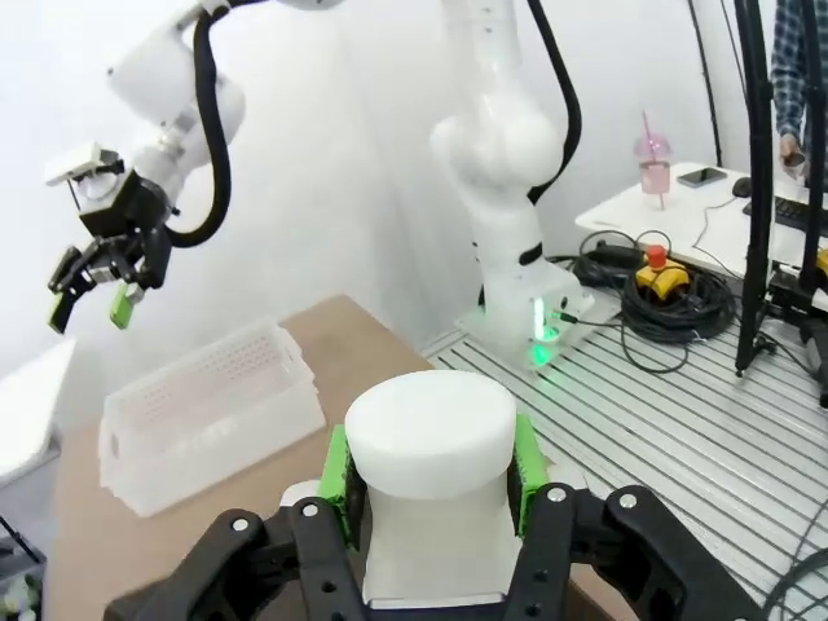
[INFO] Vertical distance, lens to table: 35.6 cm
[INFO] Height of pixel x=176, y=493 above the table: 1.6 cm
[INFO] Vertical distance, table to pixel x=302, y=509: 26.9 cm
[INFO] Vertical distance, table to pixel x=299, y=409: 4.4 cm
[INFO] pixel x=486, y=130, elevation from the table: 24.7 cm
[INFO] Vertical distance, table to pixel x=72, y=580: 0.0 cm
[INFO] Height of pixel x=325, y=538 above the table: 27.1 cm
